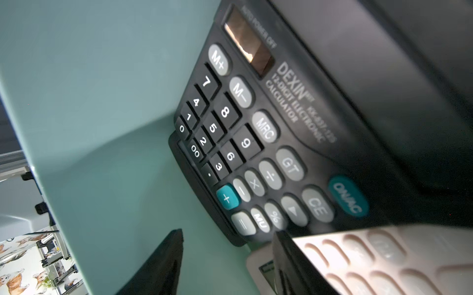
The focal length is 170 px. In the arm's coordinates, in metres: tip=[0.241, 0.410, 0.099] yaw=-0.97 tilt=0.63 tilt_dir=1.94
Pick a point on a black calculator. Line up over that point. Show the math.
Black calculator: at (255, 122)
Spot straight below the gripper: (248, 217)
Gap right in the picture ~ 0.006 m
Gap up in the picture ~ 0.062 m
Picture right, in the arm's axes = (cos(yaw), sin(yaw)) = (cos(-0.97), sin(-0.97)) = (0.565, -0.825)
Picture up, in the arm's axes = (-sin(yaw), cos(yaw)) = (0.825, 0.565)
Move = gap right * picture right + gap up * picture up = 0.006 * (0.565, -0.825) + 0.062 * (0.825, 0.565) = (0.055, 0.030) m
Goal = tip + move = (0.241, 0.410) + (0.055, 0.030) = (0.296, 0.440) m
Distance to move = sqrt(0.055**2 + 0.030**2) = 0.063 m
Lined up to begin with (within 0.02 m)? 0.063 >= 0.02, so no
